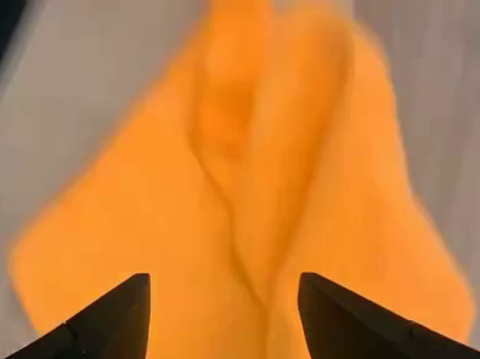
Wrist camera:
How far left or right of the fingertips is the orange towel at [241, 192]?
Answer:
1.3 centimetres right
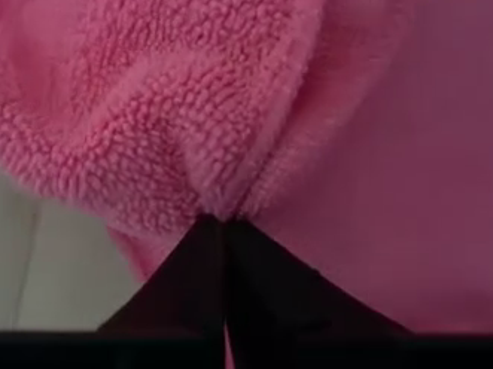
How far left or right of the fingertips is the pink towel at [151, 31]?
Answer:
1.7 centimetres left
